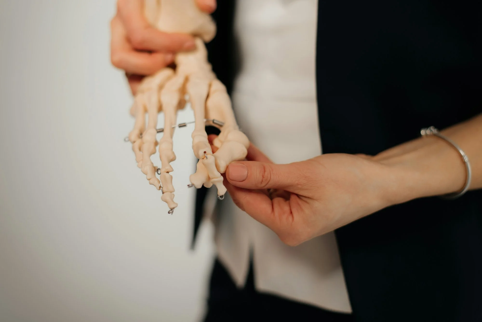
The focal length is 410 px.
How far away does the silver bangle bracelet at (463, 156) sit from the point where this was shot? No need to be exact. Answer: roughly 296 mm
